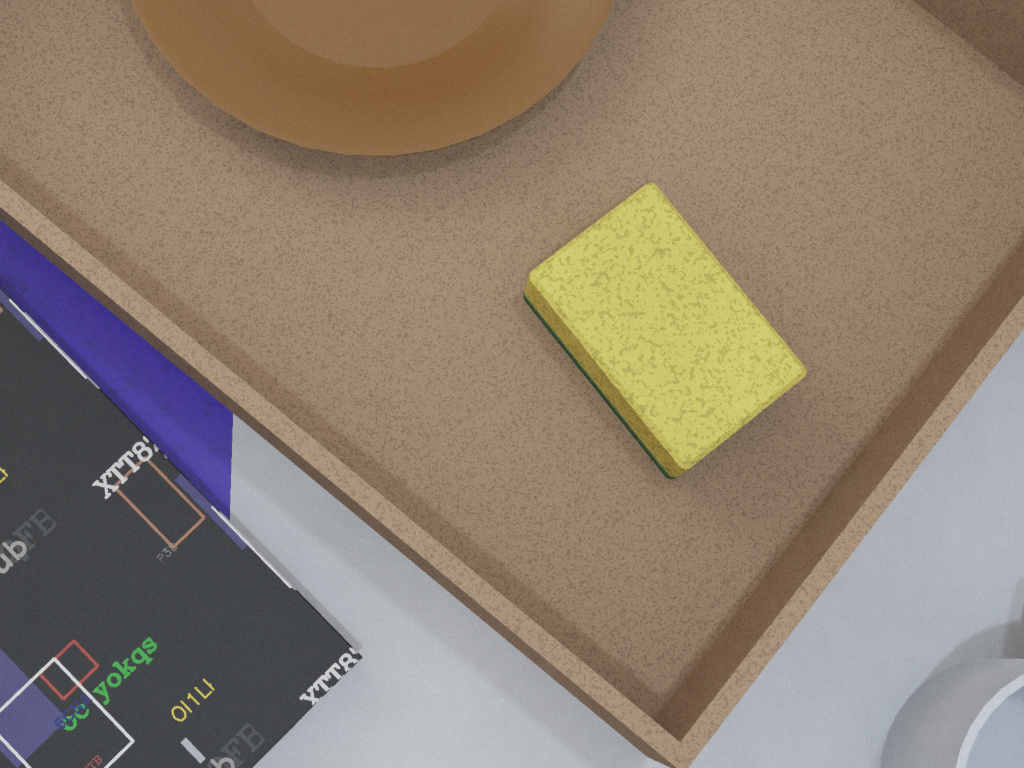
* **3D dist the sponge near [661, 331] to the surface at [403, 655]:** 14.8 cm
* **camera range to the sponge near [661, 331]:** 53.4 cm
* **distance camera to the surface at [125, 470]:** 52.9 cm
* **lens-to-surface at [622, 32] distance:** 58.9 cm
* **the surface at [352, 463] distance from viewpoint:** 55.4 cm
